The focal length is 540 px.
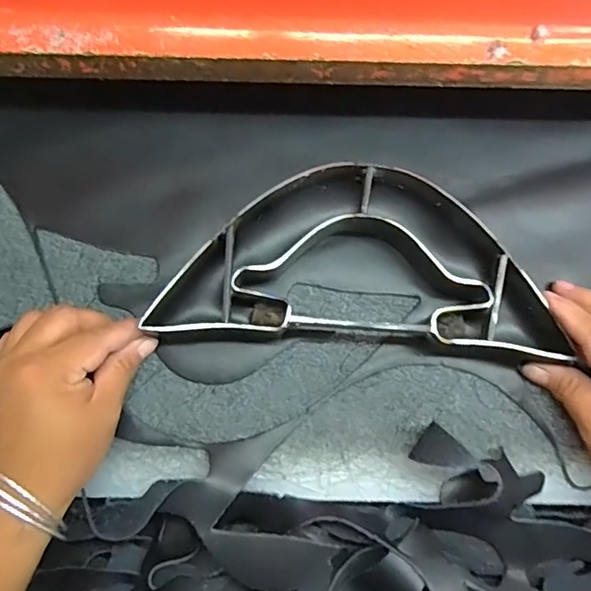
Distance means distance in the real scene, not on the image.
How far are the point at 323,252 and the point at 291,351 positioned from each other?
7.2 cm

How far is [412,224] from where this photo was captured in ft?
1.215

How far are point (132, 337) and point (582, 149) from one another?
1.149ft

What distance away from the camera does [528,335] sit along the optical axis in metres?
0.354

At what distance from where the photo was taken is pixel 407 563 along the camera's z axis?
32.5 cm

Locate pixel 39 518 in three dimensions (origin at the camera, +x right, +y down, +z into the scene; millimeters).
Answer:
(-138, 120, 287)

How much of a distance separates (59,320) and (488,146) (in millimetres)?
322

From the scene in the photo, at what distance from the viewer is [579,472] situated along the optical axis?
0.342 m

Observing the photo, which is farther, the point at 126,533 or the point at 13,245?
the point at 13,245

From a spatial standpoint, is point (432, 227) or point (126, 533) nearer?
point (126, 533)

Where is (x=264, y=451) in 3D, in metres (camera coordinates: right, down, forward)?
(-0.019, 0.099, 0.340)

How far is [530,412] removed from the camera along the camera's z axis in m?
0.353

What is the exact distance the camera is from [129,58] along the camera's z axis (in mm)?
334

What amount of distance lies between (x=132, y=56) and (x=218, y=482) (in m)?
0.267

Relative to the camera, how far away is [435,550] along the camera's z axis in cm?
33.4

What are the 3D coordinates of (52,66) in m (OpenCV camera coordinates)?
(-0.154, -0.145, 0.337)

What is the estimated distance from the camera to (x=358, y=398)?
0.352 m

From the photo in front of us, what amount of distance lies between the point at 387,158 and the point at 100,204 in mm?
209

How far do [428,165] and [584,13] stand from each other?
4.98 inches

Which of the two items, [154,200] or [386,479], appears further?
[154,200]

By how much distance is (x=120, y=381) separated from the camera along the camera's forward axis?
0.326 metres
